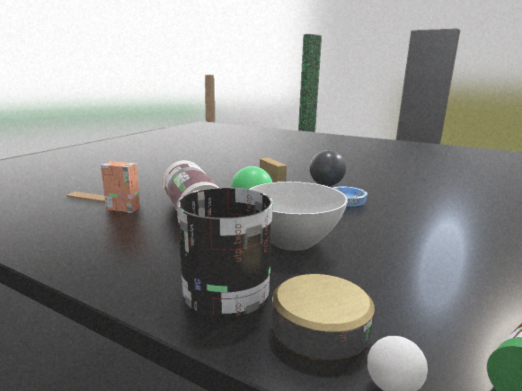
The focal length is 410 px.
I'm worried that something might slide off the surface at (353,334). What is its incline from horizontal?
90 deg
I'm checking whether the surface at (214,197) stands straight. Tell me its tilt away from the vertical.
0 deg
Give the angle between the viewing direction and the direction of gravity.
72 deg
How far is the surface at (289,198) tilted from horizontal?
66 deg
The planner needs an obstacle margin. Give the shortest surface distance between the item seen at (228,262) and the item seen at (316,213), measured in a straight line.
2.2 cm
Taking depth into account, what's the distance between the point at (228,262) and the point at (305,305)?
7.6 cm
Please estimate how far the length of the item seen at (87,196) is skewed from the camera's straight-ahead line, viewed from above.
72 deg
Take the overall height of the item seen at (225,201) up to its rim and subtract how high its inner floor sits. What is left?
9.5 cm
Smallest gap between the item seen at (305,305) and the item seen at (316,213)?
8.7 cm
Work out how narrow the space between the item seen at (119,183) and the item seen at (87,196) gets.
1.0 cm
